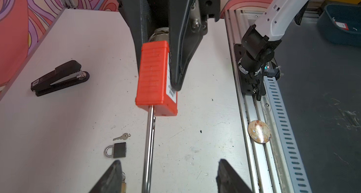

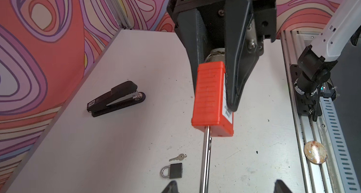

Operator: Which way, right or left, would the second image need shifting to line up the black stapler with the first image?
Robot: left
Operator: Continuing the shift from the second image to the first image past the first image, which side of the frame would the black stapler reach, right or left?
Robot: left
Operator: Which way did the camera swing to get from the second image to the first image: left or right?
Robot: right
